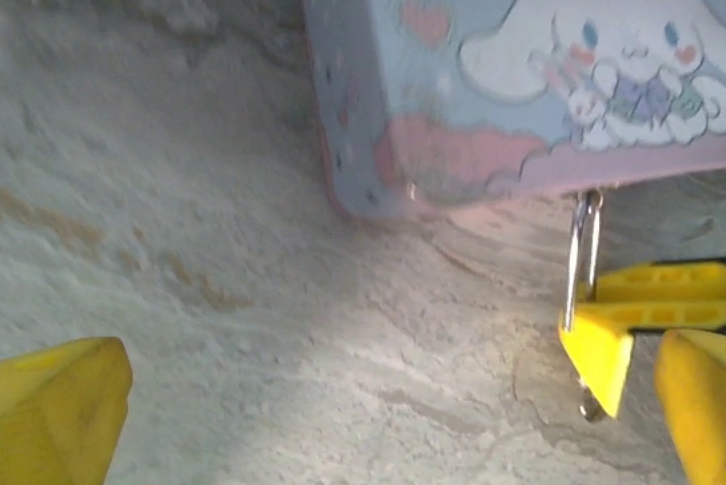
Operator: Operator question: is the pastel tin located at 547,47 on the right of the gripper? (yes/no)
Robot: yes
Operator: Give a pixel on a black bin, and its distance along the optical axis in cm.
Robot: not in the image
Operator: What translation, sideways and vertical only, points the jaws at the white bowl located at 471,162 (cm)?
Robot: no white bowl visible
